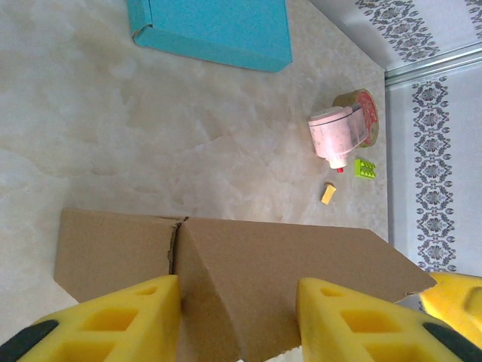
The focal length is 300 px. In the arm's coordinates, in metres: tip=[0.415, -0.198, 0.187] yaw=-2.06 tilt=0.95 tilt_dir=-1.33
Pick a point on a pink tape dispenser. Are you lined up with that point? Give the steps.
Pink tape dispenser: pixel (335, 136)
Where the gripper would land if lowered vertically: (238, 291)
Offset right in the picture ~ 0.307 m
Offset up in the picture ~ 0.135 m
Picture right, in the arm's axes = (cos(yaw), sin(yaw)) = (cos(-2.06), sin(-2.06)) = (-0.470, -0.883)
Picture up, in the arm's axes = (-sin(yaw), cos(yaw)) = (0.883, -0.470)
Move = offset right * picture right + offset up * picture up = 0.307 * (-0.470, -0.883) + 0.135 * (0.883, -0.470) = (-0.025, -0.335) m
New position = tip + move = (0.415, -0.198) + (-0.025, -0.335) = (0.390, -0.533) m
Length of the move = sqrt((-0.025)**2 + (-0.335)**2) = 0.336 m
Lined up (within 0.02 m)? 0.336 >= 0.02, so no
